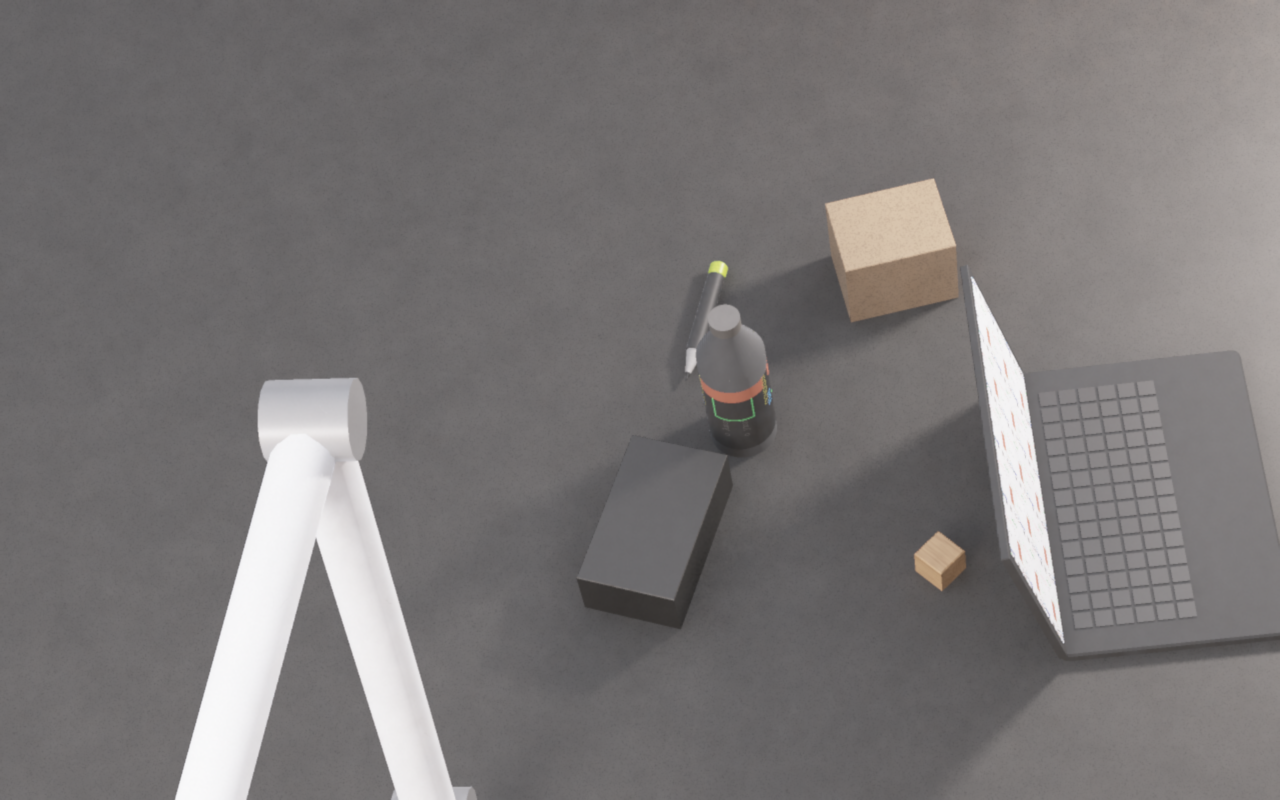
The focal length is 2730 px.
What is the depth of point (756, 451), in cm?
267.2
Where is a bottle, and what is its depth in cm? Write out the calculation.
Position in the image: (735, 385)
Edge pixels: (701, 386), (768, 375)
Span in the image = √((768 - 701)² + (386 - 375)²) = 68 px
Actual span ≈ 6.4 cm
Distance from the camera = focal length × actual span / span in the image = 2730 × 6.4 / 68 = 256.9 cm
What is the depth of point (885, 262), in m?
2.679
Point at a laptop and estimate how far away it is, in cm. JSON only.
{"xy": [1128, 497], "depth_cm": 258.0}
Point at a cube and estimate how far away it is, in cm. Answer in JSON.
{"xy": [940, 561], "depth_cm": 254.4}
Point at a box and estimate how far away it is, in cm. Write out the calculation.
Position in the image: (655, 531)
Edge pixels: (624, 615), (685, 446)
Span in the image = √((685 - 624)² + (615 - 446)²) = 180 px
Actual span ≈ 17.4 cm
Distance from the camera = focal length × actual span / span in the image = 2730 × 17.4 / 180 = 263.9 cm
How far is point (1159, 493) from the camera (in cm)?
257.8
